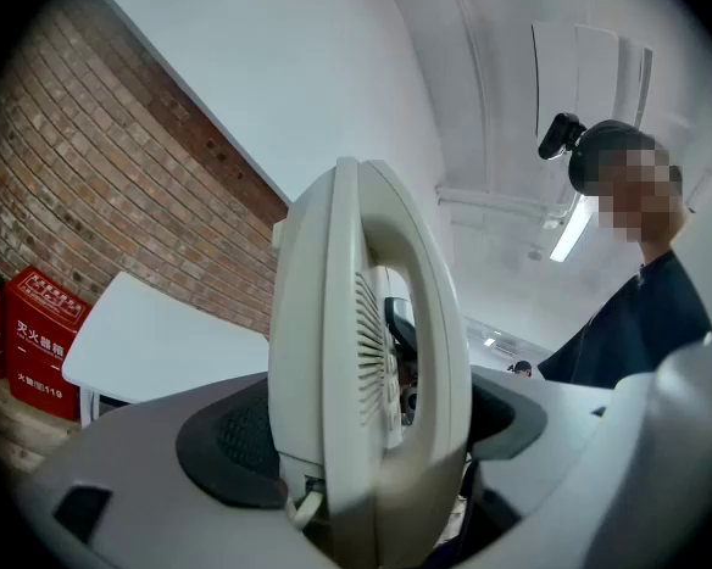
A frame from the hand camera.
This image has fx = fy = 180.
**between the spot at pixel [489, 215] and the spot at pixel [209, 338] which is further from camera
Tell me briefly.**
Probably the spot at pixel [489, 215].

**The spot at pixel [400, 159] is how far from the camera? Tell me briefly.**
Maybe 3.9 ft.

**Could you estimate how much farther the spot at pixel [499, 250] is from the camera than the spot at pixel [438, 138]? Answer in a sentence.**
It's 2.6 ft farther away.

